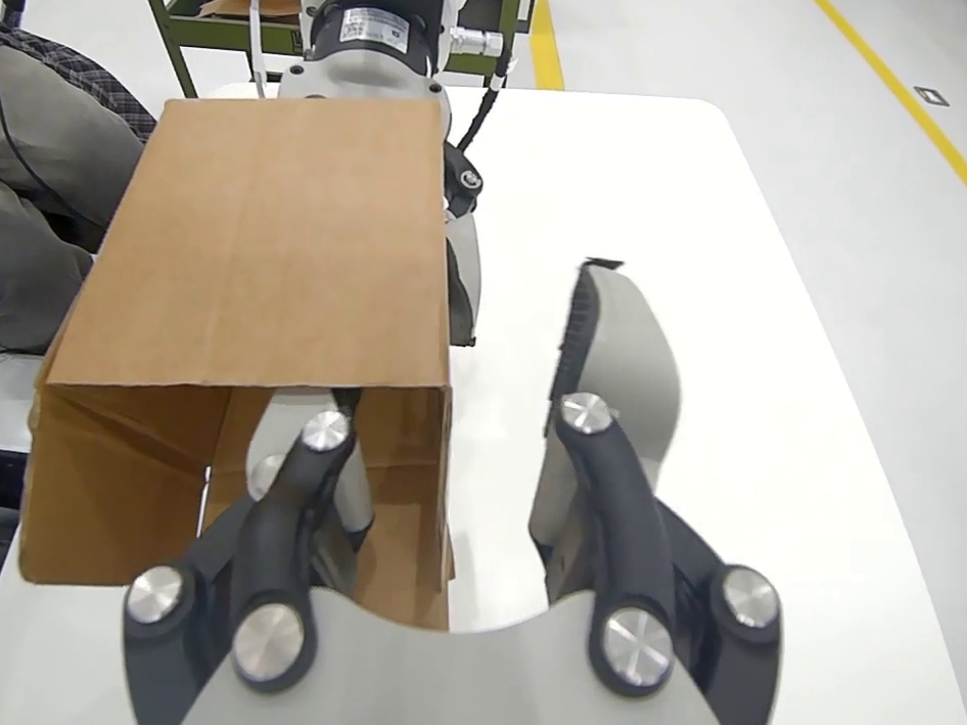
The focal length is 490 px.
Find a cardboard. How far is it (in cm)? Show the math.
Position in the image: (274, 245)
Opposite edges: (60, 333), (448, 365)
Apparent size = √((448 - 60)² + (365 - 333)²) = 389 px
Real size ≈ 8.3 cm
Distance from the camera = focal length × real size / apparent size = 490 × 8.3 / 389 = 10.5 cm
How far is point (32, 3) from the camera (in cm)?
161.7
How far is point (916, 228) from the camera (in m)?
1.323
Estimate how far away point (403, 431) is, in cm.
17.0
